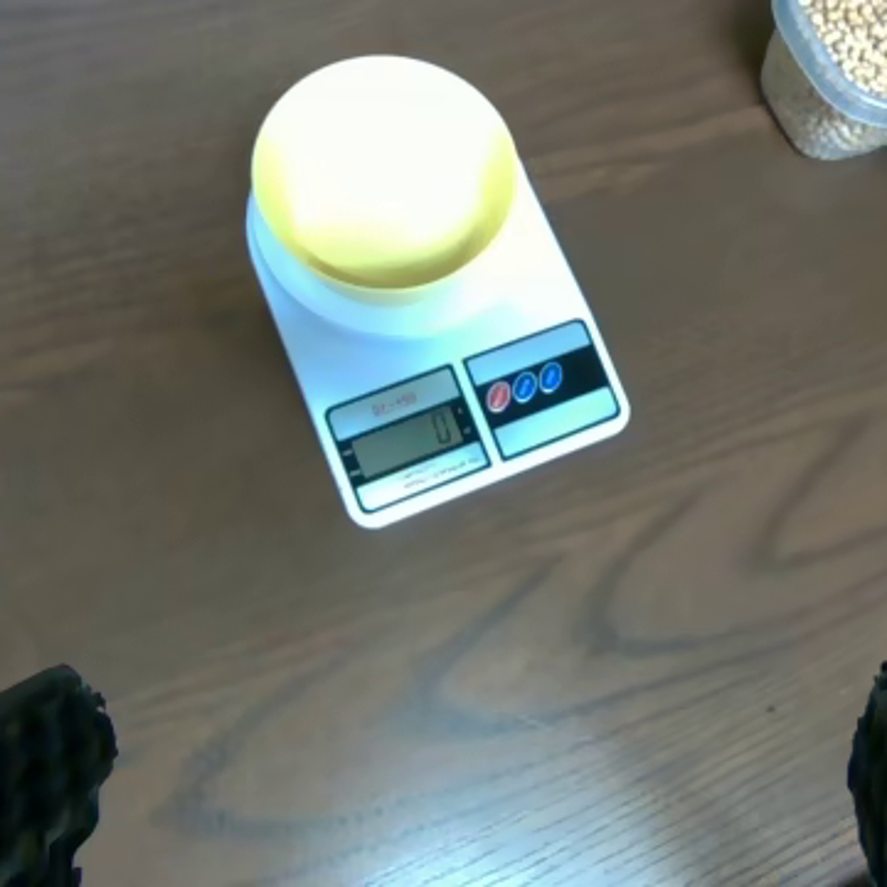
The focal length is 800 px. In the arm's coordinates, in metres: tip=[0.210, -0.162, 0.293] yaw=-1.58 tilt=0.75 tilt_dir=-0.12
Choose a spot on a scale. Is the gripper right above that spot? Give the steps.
Scale: pixel (459, 383)
Going straight down, the gripper lands at: (417, 694)
Offset right in the picture ≈ 0.015 m
Offset up in the picture ≈ 0.149 m
Picture right, in the arm's axes = (cos(yaw), sin(yaw)) = (cos(-1.58), sin(-1.58)) = (-0.009, -1.000)
Picture up, in the arm's axes = (-sin(yaw), cos(yaw)) = (1.000, -0.009)
Move = offset right · picture right + offset up · picture up = 0.015 · (-0.009, -1.000) + 0.149 · (1.000, -0.009) = (0.149, -0.016) m
New position = tip + move = (0.210, -0.162) + (0.149, -0.016) = (0.359, -0.178) m
Length of the move = √(0.149² + (-0.016)²) = 0.150 m
Lined up (within 0.02 m)? 0.150 ≥ 0.02, so no
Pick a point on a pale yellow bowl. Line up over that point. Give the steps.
Pale yellow bowl: pixel (380, 149)
Going straight down, the gripper lands at: (417, 694)
Offset right in the picture ≈ -0.029 m
Offset up in the picture ≈ 0.258 m
Picture right, in the arm's axes = (cos(yaw), sin(yaw)) = (cos(-1.58), sin(-1.58)) = (-0.009, -1.000)
Picture up, in the arm's axes = (-sin(yaw), cos(yaw)) = (1.000, -0.009)
Move = offset right · picture right + offset up · picture up = -0.029 · (-0.009, -1.000) + 0.258 · (1.000, -0.009) = (0.258, 0.027) m
New position = tip + move = (0.210, -0.162) + (0.258, 0.027) = (0.468, -0.135) m
Length of the move = √(0.258² + 0.027²) = 0.259 m
Already lined up (within 0.02 m)? 0.259 ≥ 0.02, so no
